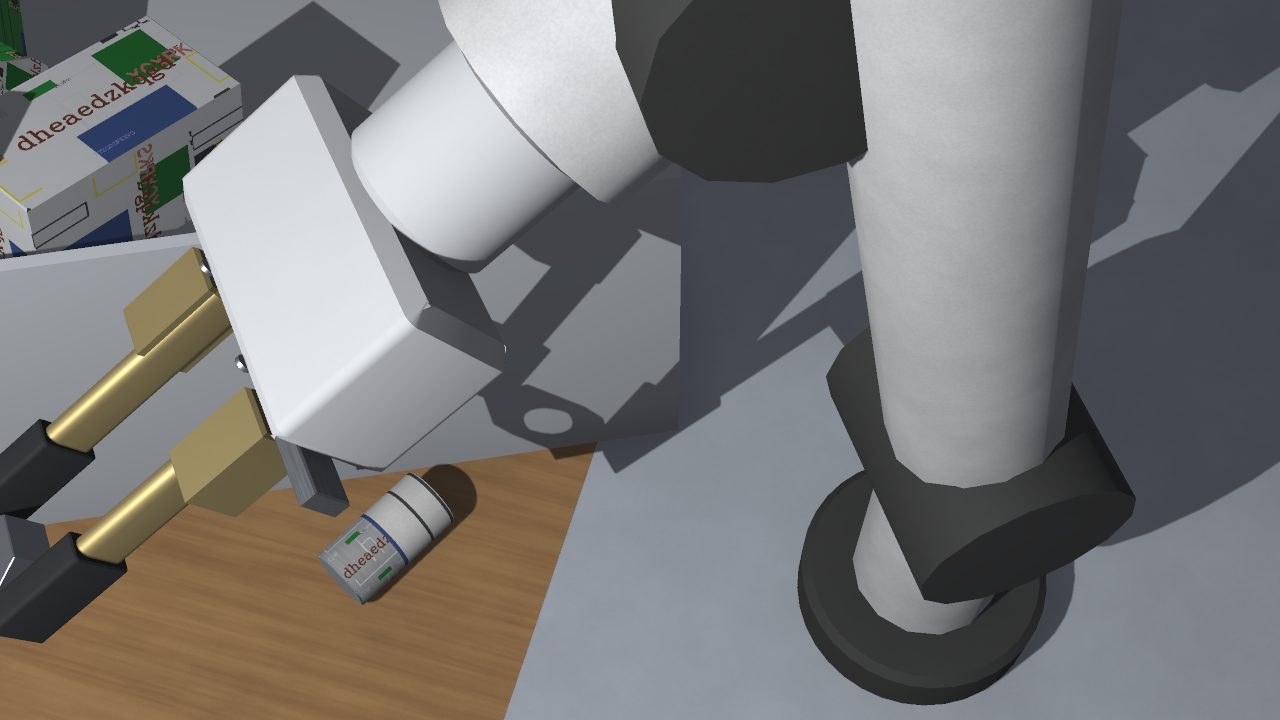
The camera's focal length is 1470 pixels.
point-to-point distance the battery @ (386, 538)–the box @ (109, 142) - 0.23 m
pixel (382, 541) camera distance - 0.71 m
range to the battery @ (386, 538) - 0.71 m
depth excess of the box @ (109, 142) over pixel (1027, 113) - 0.35 m
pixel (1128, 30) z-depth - 0.90 m
